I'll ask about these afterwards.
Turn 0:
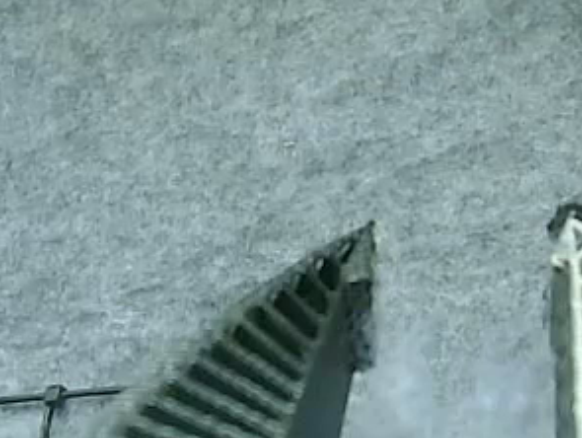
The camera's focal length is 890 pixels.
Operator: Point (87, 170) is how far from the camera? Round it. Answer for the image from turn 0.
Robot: Seen from the camera, point (87, 170) lies at a depth of 11 inches.
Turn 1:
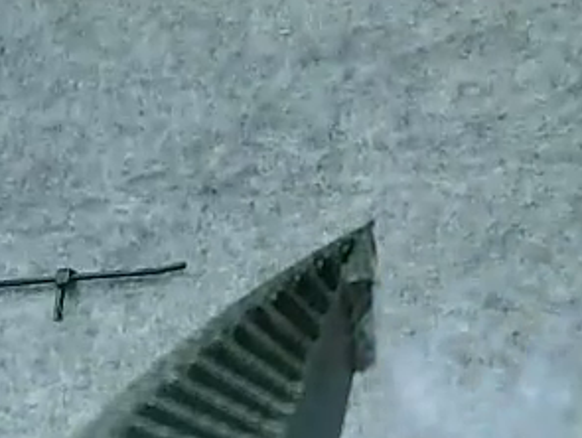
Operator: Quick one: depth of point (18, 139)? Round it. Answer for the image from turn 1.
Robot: The distance between the lens and point (18, 139) is 11 inches.
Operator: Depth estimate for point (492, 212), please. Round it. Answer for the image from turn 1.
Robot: In camera coordinates, point (492, 212) has a depth of 9 inches.
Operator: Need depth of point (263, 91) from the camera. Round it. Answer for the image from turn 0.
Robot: In camera coordinates, point (263, 91) has a depth of 10 inches.
